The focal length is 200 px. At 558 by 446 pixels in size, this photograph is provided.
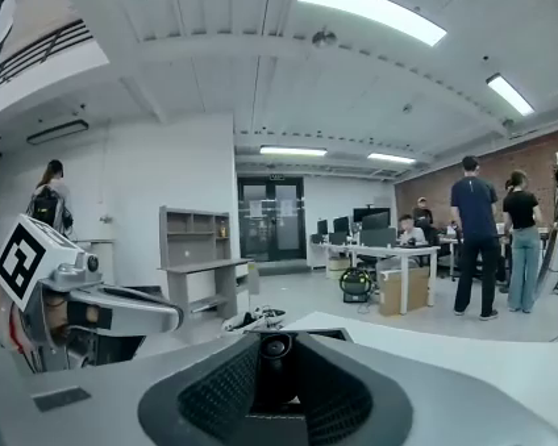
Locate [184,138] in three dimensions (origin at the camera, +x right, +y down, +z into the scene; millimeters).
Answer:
(-1361, -1244, 2649)

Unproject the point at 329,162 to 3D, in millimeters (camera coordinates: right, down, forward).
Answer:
(1169, -1408, 4471)

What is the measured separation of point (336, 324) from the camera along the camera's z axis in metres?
0.43

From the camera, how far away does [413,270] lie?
209.2 centimetres

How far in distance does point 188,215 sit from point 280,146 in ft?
6.49

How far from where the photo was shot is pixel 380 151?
13.276 feet

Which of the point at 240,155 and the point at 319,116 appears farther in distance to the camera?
the point at 240,155

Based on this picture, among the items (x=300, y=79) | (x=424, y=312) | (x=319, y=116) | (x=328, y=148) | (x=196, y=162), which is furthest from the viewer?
(x=328, y=148)

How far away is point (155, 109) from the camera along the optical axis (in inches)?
87.12

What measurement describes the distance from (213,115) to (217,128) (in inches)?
9.22

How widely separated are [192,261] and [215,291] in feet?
1.63

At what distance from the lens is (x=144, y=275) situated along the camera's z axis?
2410 mm

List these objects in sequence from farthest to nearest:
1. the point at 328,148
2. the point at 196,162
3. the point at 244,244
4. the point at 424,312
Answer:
1. the point at 244,244
2. the point at 328,148
3. the point at 196,162
4. the point at 424,312

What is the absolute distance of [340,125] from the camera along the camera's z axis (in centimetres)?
335.0

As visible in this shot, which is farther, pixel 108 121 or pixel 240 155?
pixel 240 155

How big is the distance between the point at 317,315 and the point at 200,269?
5.134 feet

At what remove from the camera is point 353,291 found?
2.57 meters

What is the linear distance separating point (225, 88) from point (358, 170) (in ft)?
12.32

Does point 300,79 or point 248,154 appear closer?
point 300,79

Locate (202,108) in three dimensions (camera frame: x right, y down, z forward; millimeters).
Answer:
(-1123, -1705, 2637)

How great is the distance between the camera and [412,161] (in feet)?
12.86

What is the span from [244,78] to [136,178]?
199.9 cm

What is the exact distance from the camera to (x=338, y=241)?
12.048 feet
